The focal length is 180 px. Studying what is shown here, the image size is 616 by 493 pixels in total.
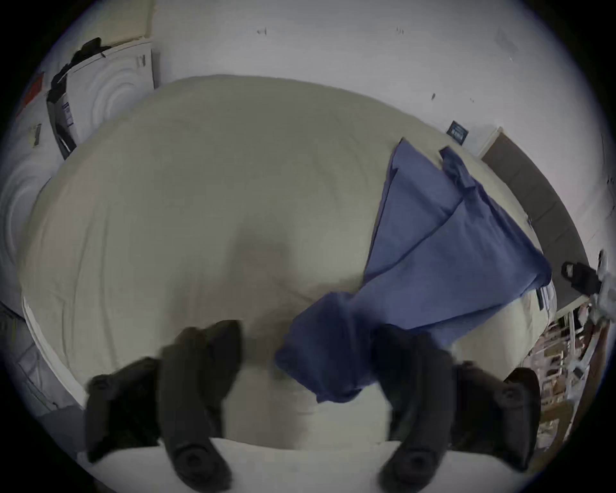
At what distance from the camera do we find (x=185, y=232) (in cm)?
14.8

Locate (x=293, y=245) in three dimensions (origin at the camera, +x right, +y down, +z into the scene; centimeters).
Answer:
(-1.4, -0.2, 16.6)

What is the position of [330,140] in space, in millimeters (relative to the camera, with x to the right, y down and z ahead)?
(38, -185, 278)

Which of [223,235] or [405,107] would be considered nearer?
[223,235]

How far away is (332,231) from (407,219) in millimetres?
109

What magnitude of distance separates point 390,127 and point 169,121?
56.8cm

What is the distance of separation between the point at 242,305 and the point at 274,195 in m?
0.115

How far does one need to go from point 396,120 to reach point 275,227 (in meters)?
0.663

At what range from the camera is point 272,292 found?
0.473ft

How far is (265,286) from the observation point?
0.476ft

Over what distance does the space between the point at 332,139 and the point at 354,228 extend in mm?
192

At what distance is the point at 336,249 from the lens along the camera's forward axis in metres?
0.172

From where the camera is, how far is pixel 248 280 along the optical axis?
0.473 ft

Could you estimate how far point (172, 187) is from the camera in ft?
0.551

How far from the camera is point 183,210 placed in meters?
0.157

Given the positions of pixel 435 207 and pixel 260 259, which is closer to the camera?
pixel 260 259

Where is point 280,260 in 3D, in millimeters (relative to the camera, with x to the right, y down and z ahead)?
(-24, 11, 157)

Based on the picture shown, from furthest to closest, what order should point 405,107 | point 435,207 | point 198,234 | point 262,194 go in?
point 405,107, point 435,207, point 262,194, point 198,234

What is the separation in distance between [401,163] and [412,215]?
0.135 meters

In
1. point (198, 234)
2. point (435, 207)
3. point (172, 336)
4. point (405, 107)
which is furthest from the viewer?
point (405, 107)

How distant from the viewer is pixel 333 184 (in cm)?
21.5

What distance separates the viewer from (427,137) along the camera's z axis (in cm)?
50.4

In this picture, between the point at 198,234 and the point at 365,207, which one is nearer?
the point at 198,234
